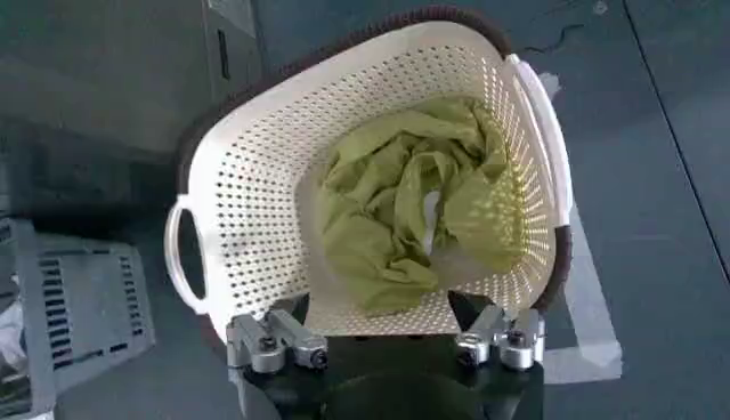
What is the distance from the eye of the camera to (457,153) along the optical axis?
699 millimetres

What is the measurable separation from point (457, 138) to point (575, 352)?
46.3 cm

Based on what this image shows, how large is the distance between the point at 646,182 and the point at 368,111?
52.5 cm

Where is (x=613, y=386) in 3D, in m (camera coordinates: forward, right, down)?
(0.684, 0.453, 0.314)

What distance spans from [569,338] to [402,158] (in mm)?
474

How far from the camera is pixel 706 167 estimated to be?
651mm

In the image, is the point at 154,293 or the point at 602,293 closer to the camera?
the point at 602,293

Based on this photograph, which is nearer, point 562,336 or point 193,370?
point 562,336

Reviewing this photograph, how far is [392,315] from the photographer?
2.322 feet

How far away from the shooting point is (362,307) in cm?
73.4

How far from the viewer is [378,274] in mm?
735

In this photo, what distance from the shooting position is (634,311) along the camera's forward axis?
68.0 centimetres

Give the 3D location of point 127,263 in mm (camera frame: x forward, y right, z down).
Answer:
(1080, -690, 139)

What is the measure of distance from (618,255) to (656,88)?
312 millimetres

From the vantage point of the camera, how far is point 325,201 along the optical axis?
0.810 meters

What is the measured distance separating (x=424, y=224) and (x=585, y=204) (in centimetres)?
31.0

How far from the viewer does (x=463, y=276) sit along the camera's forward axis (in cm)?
71.9

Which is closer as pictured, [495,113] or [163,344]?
[495,113]

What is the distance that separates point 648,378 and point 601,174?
1.230 ft

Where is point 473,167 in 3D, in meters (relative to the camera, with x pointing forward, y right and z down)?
(0.690, 0.198, -0.087)

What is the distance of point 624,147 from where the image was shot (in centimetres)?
69.7
